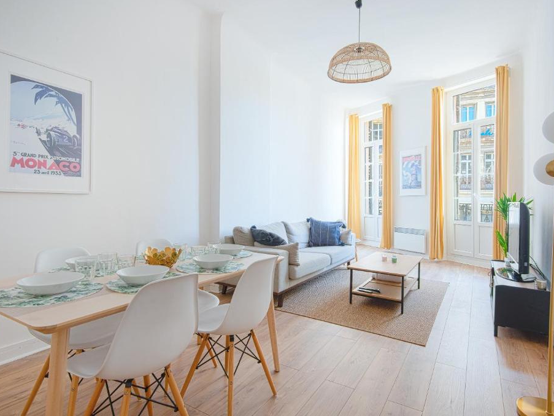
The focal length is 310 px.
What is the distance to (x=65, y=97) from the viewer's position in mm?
2402

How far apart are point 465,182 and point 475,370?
4.20m

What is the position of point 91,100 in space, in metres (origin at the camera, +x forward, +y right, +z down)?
(2.55, -1.55, -0.90)

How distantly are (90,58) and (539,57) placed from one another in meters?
4.47

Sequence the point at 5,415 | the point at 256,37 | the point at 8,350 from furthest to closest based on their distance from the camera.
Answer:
the point at 256,37 > the point at 8,350 > the point at 5,415

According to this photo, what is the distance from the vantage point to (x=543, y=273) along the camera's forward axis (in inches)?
113

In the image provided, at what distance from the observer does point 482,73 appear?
16.3ft

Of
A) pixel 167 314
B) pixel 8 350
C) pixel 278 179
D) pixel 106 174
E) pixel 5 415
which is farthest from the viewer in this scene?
pixel 278 179

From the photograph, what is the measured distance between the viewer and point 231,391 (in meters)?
1.55

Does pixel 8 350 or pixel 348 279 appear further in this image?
pixel 348 279

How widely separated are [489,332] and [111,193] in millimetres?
3498

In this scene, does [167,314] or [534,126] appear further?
[534,126]

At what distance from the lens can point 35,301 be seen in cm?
118

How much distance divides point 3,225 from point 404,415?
9.13 feet

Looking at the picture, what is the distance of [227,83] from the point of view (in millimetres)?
3736

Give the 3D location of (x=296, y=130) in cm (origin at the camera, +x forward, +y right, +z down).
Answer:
(549, 34, -139)

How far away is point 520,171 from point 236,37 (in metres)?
4.54

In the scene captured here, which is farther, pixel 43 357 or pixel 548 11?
pixel 548 11

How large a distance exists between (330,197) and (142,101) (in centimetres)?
455

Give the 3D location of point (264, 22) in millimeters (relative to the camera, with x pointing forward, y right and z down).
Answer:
(3766, -160, -2287)

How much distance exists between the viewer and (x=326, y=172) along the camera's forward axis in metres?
6.51

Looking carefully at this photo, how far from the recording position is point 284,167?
5.19 m

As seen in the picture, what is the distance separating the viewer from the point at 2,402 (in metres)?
1.71
